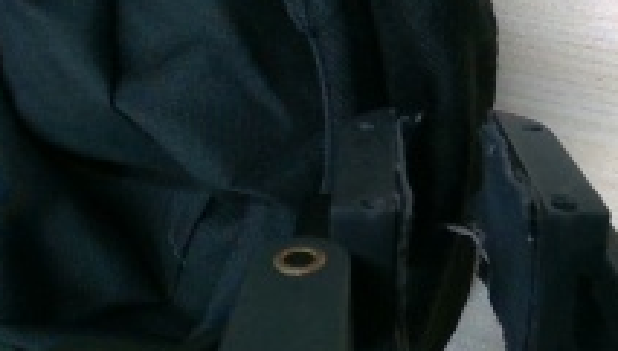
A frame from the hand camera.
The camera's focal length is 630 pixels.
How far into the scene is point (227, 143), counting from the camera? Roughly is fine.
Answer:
about 5 in
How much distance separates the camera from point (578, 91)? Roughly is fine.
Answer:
about 6 in
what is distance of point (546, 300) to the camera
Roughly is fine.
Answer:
about 3 in
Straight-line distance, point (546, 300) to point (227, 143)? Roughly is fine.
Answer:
about 3 in
